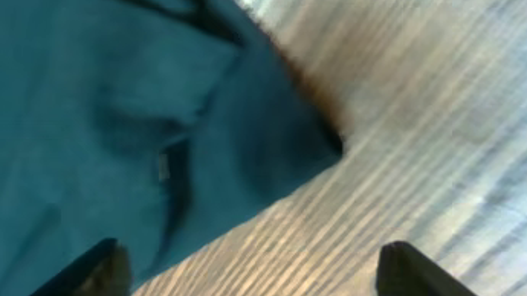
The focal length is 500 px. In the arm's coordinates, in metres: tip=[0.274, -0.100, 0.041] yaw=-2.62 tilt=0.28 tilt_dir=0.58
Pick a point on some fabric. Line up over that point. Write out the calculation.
Fabric: pixel (37, 104)
Spot straight below the gripper: (302, 134)
Error right in the image ≈ -0.088 m
Error up in the image ≈ -0.003 m
Image right, in the arm's axes = (cos(yaw), sin(yaw)) = (cos(-2.62), sin(-2.62)) = (-0.867, -0.498)
Image up, in the arm's axes = (-sin(yaw), cos(yaw)) = (0.498, -0.867)
Move = error right × image right + error up × image up = -0.088 × (-0.867, -0.498) + (-0.003) × (0.498, -0.867) = (0.075, 0.046) m
New position = tip + move = (0.274, -0.100) + (0.075, 0.046) = (0.349, -0.054) m
Length of the move = √(0.075² + 0.046²) = 0.088 m
Lined up before moving (within 0.02 m)? 0.088 ≥ 0.02, so no
